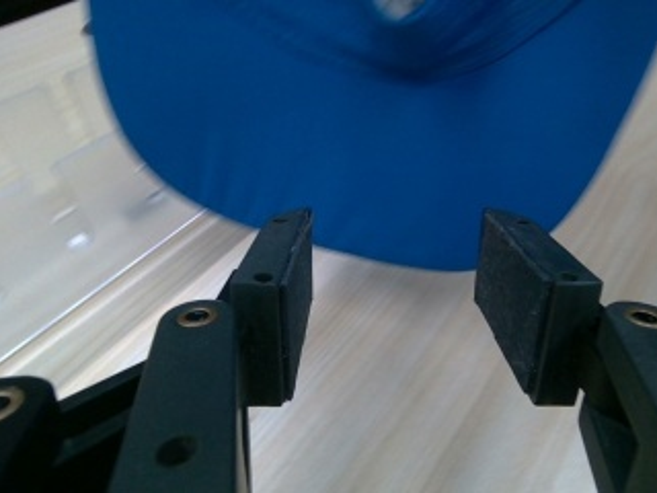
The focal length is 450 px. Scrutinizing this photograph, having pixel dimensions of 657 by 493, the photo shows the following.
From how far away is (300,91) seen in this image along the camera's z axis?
172mm

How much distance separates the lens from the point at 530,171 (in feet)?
0.522

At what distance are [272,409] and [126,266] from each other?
0.109 metres

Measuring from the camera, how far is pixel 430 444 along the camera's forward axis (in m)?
0.163

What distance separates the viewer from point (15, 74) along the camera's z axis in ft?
1.245

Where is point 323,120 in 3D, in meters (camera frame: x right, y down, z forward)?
(-0.002, -0.049, 0.173)

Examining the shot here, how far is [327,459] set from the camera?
16.4 centimetres

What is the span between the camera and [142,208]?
0.261m

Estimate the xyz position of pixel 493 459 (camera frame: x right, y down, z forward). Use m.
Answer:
(0.061, 0.078, 0.157)

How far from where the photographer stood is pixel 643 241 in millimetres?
217

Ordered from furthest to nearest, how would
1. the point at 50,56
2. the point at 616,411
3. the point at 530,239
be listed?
the point at 50,56 > the point at 530,239 > the point at 616,411

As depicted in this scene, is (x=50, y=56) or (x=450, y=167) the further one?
(x=50, y=56)

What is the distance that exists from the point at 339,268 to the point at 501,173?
93 millimetres

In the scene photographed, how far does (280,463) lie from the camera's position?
6.49 inches

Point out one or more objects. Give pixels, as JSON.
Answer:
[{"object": "clear plastic tray", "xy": [46, 194]}]

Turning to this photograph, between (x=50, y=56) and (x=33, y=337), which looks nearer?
(x=33, y=337)

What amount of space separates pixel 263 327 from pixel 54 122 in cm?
23.2

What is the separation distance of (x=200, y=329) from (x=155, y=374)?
0.011 meters
